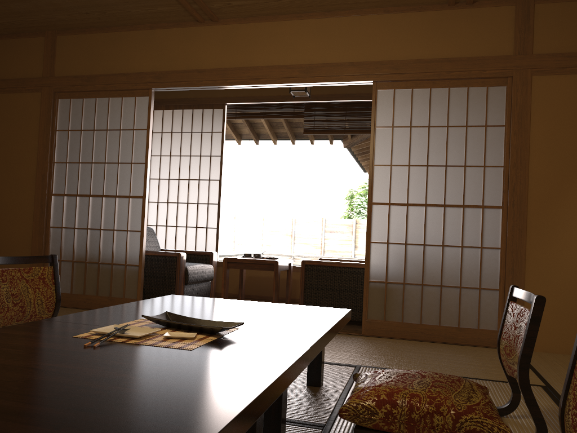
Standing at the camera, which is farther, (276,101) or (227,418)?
(276,101)

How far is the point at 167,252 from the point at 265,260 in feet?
2.97

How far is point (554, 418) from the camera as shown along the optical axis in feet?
6.83

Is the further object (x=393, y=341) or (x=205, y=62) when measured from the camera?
(x=205, y=62)

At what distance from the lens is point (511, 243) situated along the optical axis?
11.6ft

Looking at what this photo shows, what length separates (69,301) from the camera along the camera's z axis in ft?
14.6

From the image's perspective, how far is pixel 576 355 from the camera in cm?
121

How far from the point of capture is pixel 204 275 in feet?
16.4

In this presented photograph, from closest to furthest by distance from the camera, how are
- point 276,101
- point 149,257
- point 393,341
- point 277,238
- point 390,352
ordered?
point 390,352
point 393,341
point 149,257
point 276,101
point 277,238

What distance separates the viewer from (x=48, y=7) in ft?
13.4

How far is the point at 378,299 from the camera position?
6421 millimetres

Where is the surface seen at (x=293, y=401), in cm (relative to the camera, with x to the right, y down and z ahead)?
(2, 75, 214)

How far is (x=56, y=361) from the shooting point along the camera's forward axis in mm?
1239

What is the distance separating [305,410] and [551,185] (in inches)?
98.8

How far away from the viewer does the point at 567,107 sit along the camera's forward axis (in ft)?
11.4

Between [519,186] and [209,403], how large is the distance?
317 cm

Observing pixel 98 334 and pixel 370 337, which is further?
pixel 370 337

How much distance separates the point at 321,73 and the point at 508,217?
1771mm

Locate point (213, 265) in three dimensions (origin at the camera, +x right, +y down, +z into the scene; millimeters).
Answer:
(-797, 411, 5296)

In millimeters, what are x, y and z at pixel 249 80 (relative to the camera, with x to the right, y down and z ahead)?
(-320, -1187, 4077)

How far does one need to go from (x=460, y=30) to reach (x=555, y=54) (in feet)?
2.22

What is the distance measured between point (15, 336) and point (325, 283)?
9.66 feet

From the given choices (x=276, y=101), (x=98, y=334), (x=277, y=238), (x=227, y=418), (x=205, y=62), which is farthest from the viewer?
(x=277, y=238)
